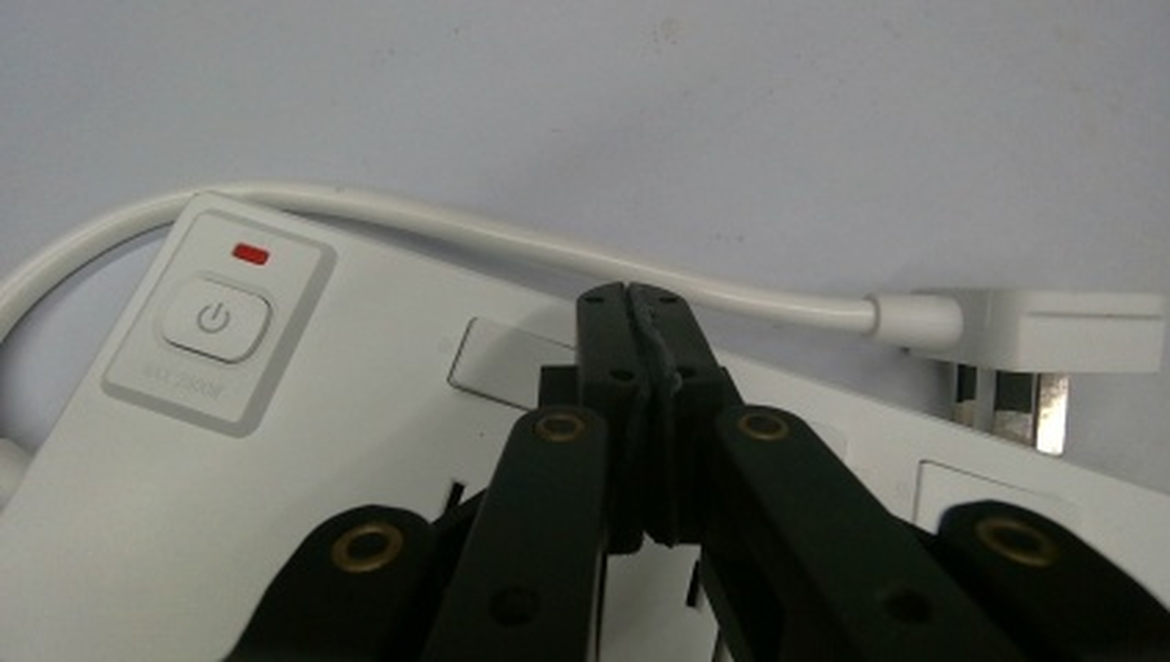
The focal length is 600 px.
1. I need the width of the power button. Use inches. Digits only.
0.7
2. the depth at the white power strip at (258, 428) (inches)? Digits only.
4.1
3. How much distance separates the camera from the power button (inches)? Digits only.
4.3
